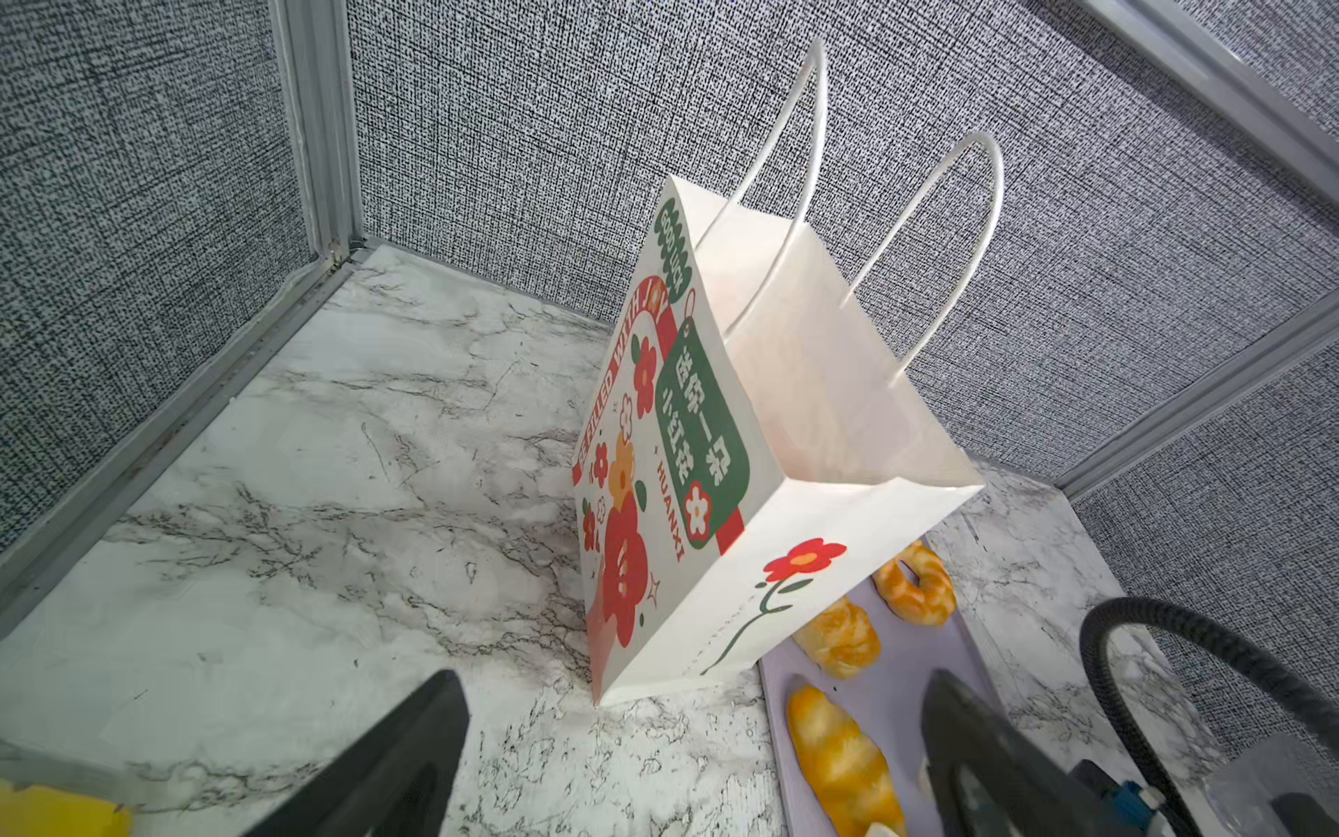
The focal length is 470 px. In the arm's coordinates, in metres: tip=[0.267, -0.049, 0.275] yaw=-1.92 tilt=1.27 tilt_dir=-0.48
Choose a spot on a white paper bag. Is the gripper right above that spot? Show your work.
White paper bag: at (764, 463)
Spot straight below the gripper: (505, 836)
Error right in the image ≈ 0.036 m
Error up in the image ≈ 0.078 m
Image right, in the arm's axes = (cos(yaw), sin(yaw)) = (cos(-1.92), sin(-1.92)) = (-0.342, -0.940)
Image up, in the arm's axes = (-sin(yaw), cos(yaw)) = (0.940, -0.342)
Move = error right · image right + error up · image up = 0.036 · (-0.342, -0.940) + 0.078 · (0.940, -0.342) = (0.061, -0.061) m
Target = tip + move = (0.267, -0.049) + (0.061, -0.061) = (0.328, -0.110) m
Length of the move = √(0.061² + (-0.061)²) = 0.086 m
Lined up (within 0.02 m)? 0.086 ≥ 0.02, so no
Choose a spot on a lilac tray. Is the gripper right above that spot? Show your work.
Lilac tray: at (881, 695)
Spot straight below the gripper: (505, 836)
Error right in the image ≈ 0.303 m
Error up in the image ≈ 0.101 m
Image right, in the arm's axes = (cos(yaw), sin(yaw)) = (cos(-1.92), sin(-1.92)) = (-0.342, -0.940)
Image up, in the arm's axes = (-sin(yaw), cos(yaw)) = (0.940, -0.342)
Move = error right · image right + error up · image up = 0.303 · (-0.342, -0.940) + 0.101 · (0.940, -0.342) = (-0.009, -0.319) m
Target = tip + move = (0.267, -0.049) + (-0.009, -0.319) = (0.258, -0.368) m
Length of the move = √((-0.009)² + (-0.319)²) = 0.319 m
Lined up (within 0.02 m)? 0.319 ≥ 0.02, so no
